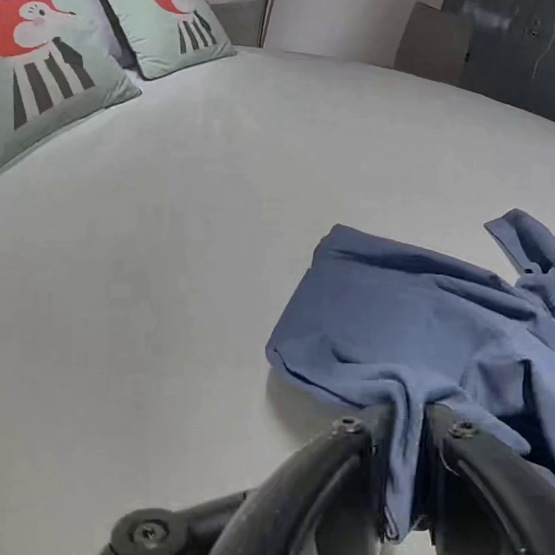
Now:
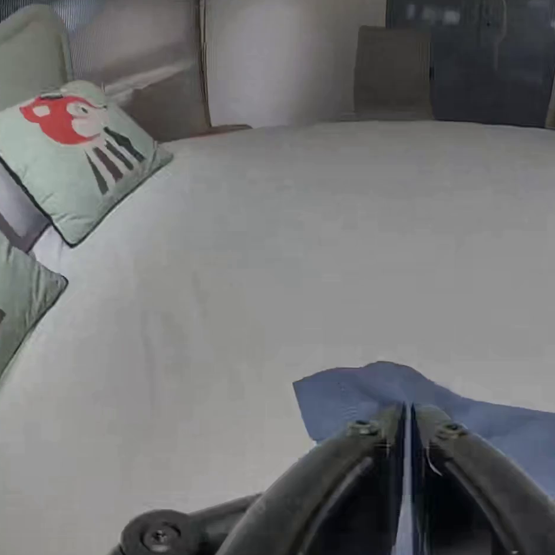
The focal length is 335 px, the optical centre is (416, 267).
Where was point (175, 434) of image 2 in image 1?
[214, 154]
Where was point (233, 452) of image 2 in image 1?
[253, 165]
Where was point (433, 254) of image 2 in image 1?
[422, 135]
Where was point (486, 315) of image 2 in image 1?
[447, 163]
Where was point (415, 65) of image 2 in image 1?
[455, 48]
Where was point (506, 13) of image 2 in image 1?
[552, 29]
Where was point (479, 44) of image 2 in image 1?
[520, 50]
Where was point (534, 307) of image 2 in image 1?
[483, 172]
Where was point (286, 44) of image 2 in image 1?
[347, 5]
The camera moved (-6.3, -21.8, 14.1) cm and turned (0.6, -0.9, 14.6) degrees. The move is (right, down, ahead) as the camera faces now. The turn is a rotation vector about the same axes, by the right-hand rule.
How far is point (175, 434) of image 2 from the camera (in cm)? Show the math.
Match in image 1: (214, 154)
Lens distortion: too large to triangulate
Estimated depth ≈ 22.1 cm
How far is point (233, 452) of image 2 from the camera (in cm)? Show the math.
Match in image 1: (253, 165)
Lens distortion: too large to triangulate
Estimated depth ≈ 22.1 cm
